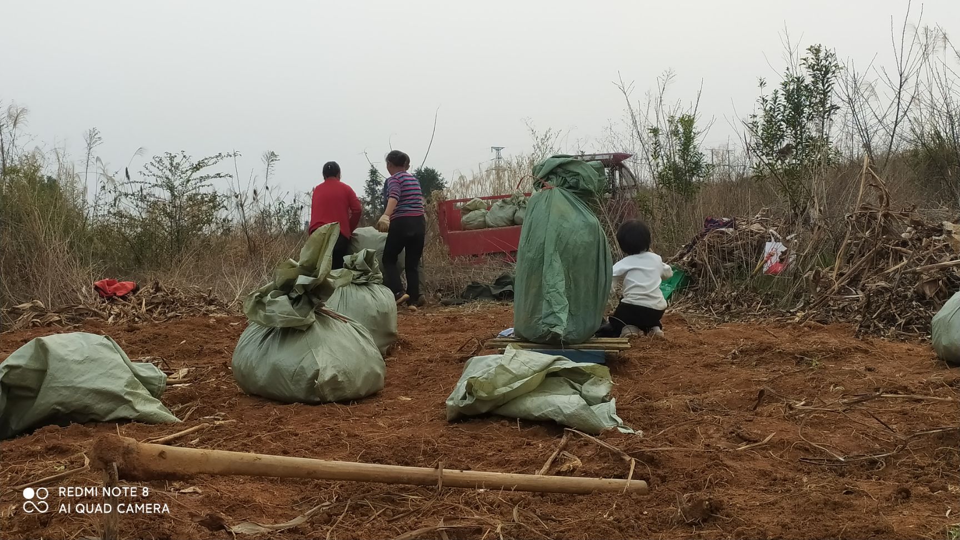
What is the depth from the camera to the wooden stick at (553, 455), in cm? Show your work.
Edge pixels: (569, 433), (540, 475)
Actual size parallel to the image plane ~ 18.2 cm
Size in pixels = sqrt((569 - 540)**2 + (475 - 433)**2) = 51 px
Focal length ~ 750 px
Depth = focal length * actual size / size in pixels = 750 * 18.2 / 51 = 267.6 cm
